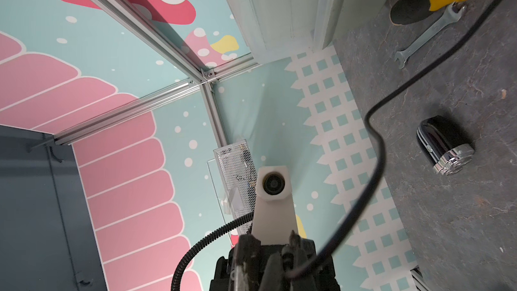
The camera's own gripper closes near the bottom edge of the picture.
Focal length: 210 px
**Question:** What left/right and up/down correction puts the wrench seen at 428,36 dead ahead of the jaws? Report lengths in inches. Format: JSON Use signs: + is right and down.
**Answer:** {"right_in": 6.9, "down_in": -3.4}

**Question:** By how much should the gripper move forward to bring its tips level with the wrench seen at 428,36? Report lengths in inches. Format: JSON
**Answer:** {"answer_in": 9.1}

